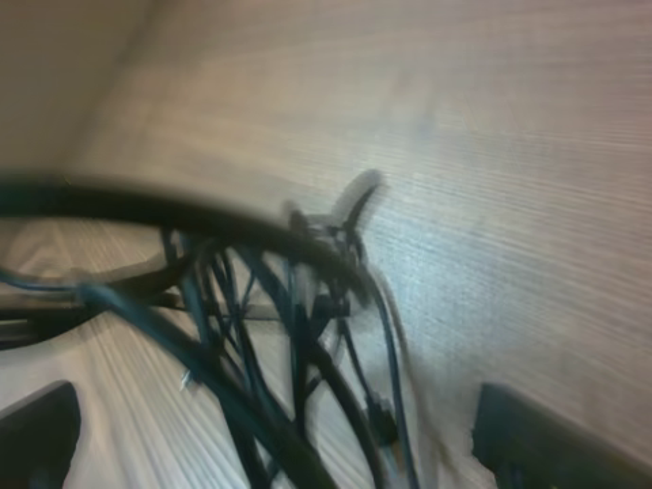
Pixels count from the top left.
more distant: the spot at (590,179) or the spot at (91,467)	spot at (91,467)
more distant: the spot at (451,326) or the spot at (523,421)	spot at (451,326)
more distant: the spot at (220,170) or the spot at (416,269)	spot at (220,170)
depth to the spot at (402,61) (m)	0.313
the spot at (451,326) ↔ the spot at (220,170) distance (m)	0.260
